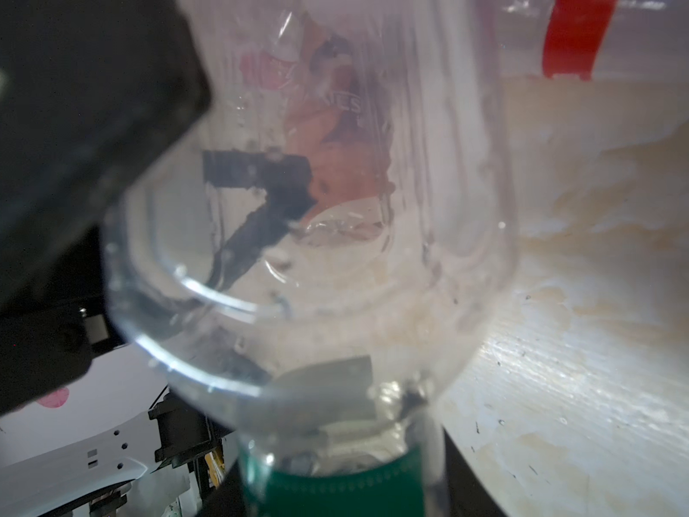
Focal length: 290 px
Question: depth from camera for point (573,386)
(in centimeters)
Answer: 12.8 centimeters

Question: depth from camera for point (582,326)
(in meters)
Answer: 0.121 meters

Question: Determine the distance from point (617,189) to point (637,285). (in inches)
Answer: 1.3 inches

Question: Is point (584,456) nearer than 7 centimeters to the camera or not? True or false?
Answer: False

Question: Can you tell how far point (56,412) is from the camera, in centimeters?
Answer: 59.8 centimeters

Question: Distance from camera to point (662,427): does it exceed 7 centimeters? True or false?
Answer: True

